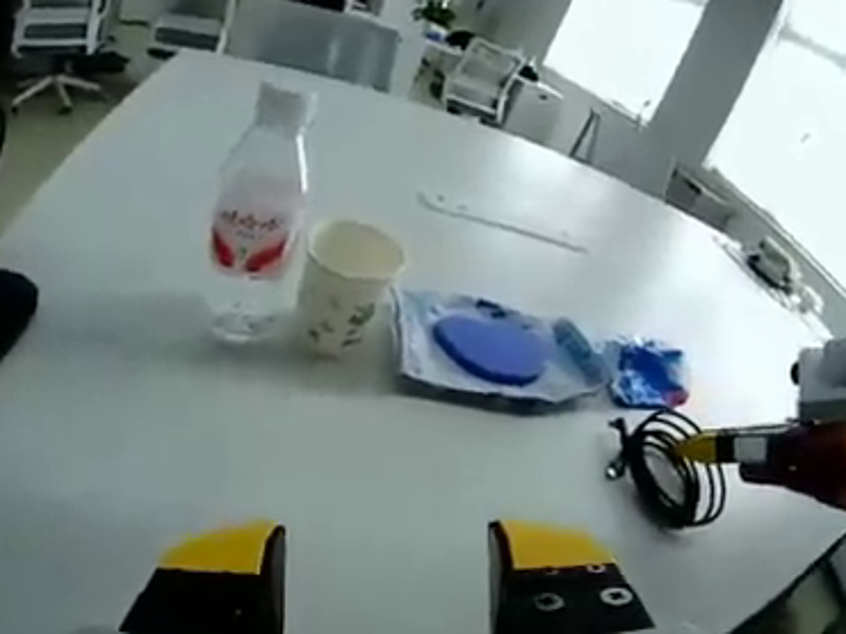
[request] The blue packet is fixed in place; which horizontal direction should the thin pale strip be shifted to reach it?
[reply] Right.
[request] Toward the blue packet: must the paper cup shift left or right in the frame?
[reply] Right.
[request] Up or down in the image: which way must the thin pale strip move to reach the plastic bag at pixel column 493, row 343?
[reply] Down.
